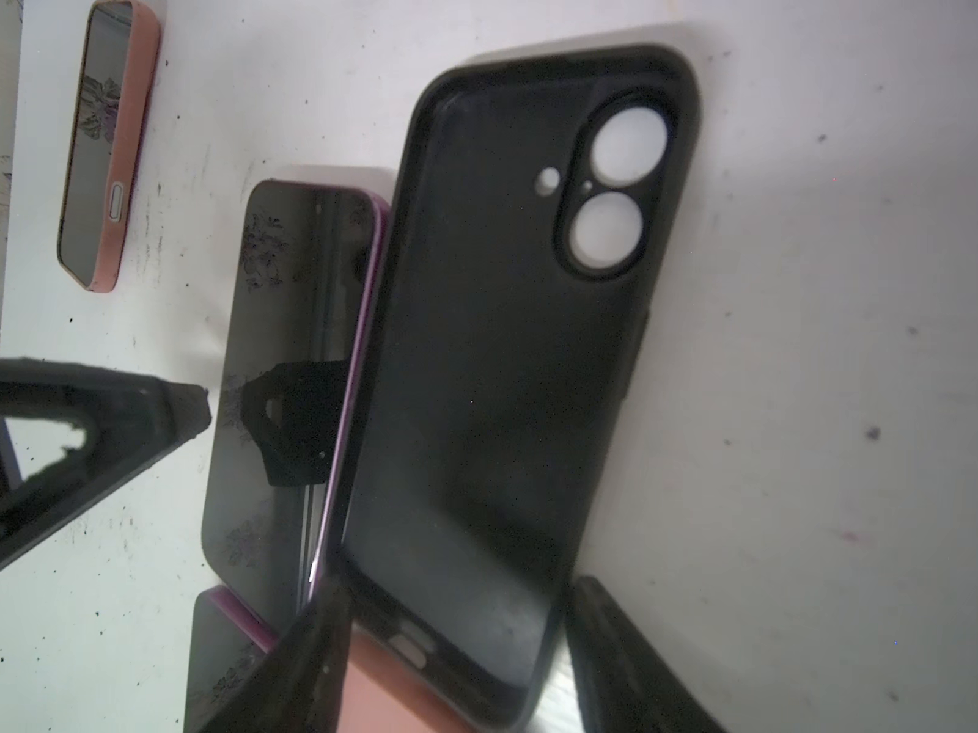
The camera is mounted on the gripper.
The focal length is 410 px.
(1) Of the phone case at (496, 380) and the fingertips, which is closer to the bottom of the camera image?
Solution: the fingertips
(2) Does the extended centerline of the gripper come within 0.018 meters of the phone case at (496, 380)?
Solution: no
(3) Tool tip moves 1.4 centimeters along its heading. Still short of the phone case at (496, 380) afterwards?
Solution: yes
